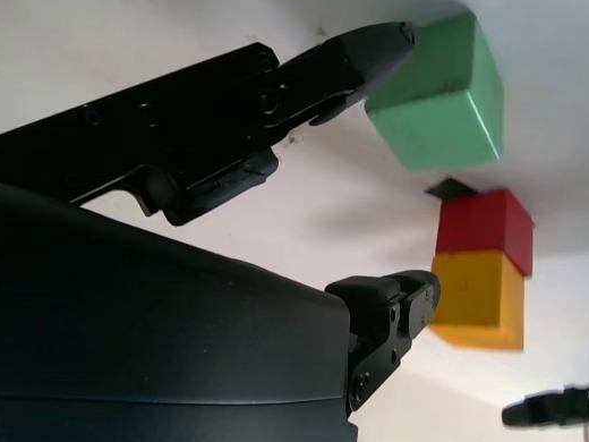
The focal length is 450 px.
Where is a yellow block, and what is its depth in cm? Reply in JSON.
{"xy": [480, 309], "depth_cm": 25.4}
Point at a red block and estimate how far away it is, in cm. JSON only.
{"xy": [488, 221], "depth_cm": 28.2}
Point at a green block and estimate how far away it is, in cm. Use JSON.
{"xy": [437, 113], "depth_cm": 17.5}
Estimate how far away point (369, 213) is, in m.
0.365
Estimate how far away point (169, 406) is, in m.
0.061
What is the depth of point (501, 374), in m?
0.686
